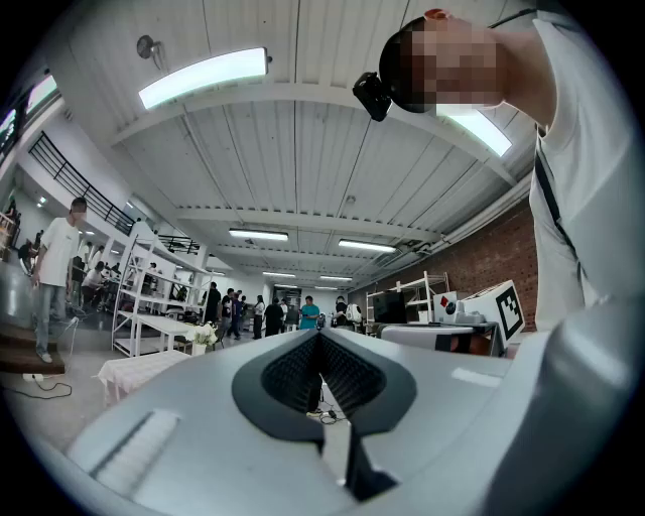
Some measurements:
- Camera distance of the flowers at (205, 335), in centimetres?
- 68 centimetres or so.
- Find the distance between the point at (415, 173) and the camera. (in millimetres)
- That's 1731 millimetres.
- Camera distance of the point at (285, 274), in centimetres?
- Its depth is about 526 centimetres.
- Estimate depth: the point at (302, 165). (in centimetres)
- About 178 centimetres from the camera.
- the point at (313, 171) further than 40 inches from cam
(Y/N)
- Y
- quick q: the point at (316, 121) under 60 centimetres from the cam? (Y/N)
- N
